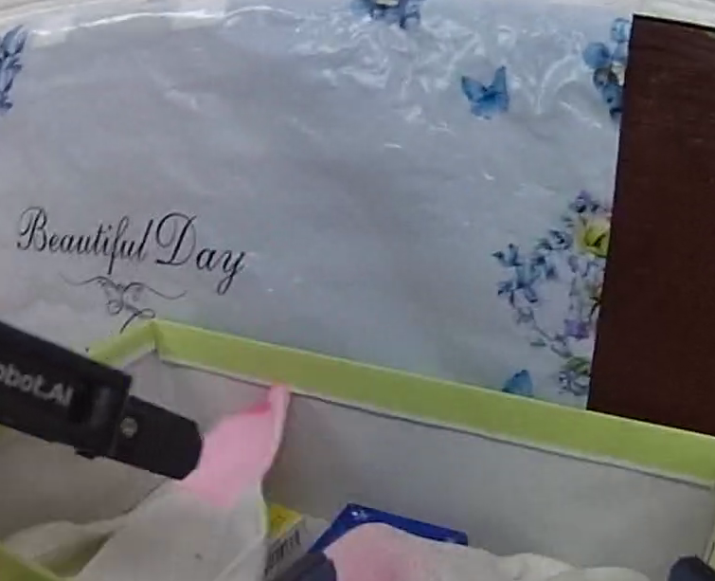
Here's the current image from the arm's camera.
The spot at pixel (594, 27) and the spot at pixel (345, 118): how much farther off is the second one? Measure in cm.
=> around 4.9 cm
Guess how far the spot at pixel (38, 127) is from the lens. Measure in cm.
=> around 36.0 cm
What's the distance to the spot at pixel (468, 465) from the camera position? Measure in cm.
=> around 27.6 cm
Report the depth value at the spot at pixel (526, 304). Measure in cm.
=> around 26.2 cm
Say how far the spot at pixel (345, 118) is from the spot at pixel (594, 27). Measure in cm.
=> around 10.2 cm
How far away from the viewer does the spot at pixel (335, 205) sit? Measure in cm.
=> around 28.8 cm
